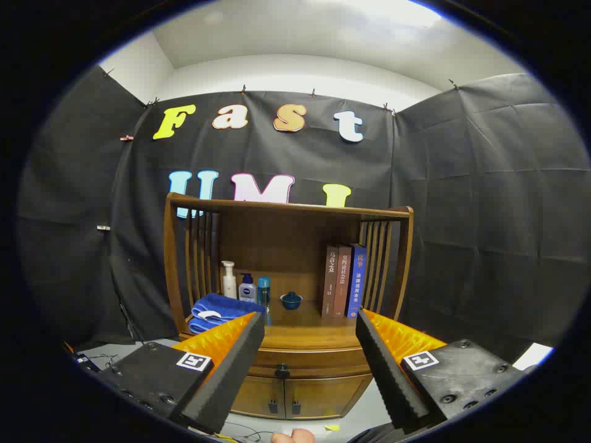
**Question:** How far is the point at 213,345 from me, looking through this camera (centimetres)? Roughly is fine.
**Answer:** 9

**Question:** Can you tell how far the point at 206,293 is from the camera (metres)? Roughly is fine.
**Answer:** 0.58

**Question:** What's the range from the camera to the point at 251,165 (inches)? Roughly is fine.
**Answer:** 43

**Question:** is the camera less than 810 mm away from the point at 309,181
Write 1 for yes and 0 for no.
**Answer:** 0

